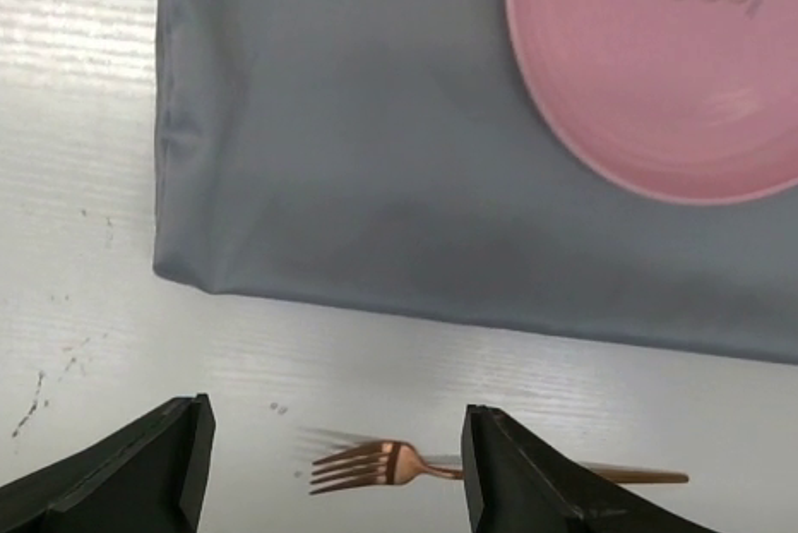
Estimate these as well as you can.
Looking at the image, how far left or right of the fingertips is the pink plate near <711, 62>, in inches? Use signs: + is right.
+6.3
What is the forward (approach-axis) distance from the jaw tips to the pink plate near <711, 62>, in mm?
204
